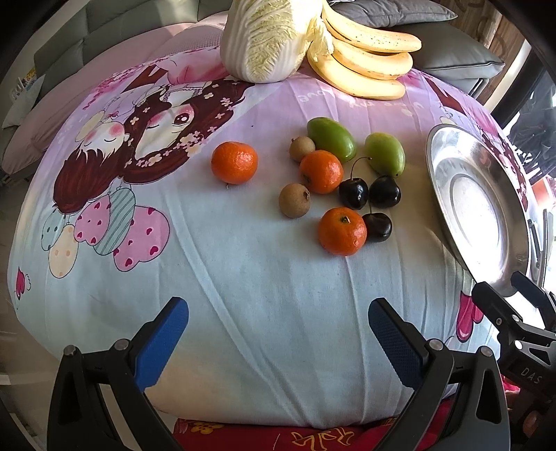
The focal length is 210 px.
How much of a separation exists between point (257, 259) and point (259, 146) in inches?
4.37

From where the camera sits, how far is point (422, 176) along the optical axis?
18.7cm

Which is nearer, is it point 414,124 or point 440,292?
point 440,292

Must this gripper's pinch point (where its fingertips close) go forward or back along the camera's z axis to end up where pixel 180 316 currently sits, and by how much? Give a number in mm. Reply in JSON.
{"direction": "back", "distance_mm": 30}

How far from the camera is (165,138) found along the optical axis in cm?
20.2

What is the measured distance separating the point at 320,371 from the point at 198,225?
149 millimetres

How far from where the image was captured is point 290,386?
12.8 cm

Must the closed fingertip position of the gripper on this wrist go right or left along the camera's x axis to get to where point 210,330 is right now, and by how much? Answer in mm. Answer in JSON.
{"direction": "left", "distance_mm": 49}

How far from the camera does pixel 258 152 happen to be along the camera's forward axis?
19.2 centimetres

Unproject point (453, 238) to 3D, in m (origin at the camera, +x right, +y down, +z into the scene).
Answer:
(0.149, 0.000, 0.135)

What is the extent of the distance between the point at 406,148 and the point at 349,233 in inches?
6.05

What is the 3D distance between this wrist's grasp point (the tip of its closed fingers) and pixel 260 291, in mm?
25

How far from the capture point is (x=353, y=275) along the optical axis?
155mm

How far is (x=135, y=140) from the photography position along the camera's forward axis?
0.666 ft

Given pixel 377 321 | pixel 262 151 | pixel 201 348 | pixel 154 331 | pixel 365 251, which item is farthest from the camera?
pixel 262 151

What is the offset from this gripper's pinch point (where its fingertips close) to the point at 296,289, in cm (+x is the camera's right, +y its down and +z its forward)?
(1.5, 0.3, 2.2)

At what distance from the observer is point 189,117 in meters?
0.211

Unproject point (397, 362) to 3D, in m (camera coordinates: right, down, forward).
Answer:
(0.053, 0.054, 0.071)

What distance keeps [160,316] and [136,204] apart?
0.140 meters

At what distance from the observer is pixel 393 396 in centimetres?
12.0

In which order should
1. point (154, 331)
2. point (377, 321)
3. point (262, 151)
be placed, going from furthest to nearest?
point (262, 151) → point (377, 321) → point (154, 331)

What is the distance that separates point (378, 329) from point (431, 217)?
0.474 feet

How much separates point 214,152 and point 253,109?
0.312 ft

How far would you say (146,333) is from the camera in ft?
0.233

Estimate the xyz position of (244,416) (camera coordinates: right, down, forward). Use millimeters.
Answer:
(-24, 135, 119)

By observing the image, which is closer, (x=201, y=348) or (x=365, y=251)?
(x=201, y=348)
